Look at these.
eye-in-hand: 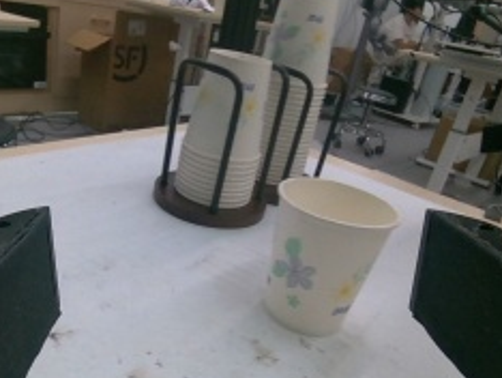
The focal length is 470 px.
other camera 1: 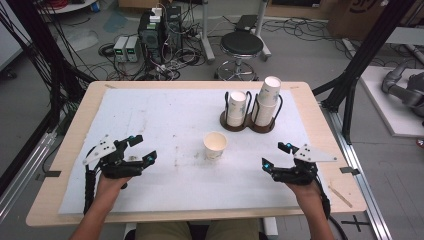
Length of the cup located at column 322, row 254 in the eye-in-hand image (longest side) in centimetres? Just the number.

9.7

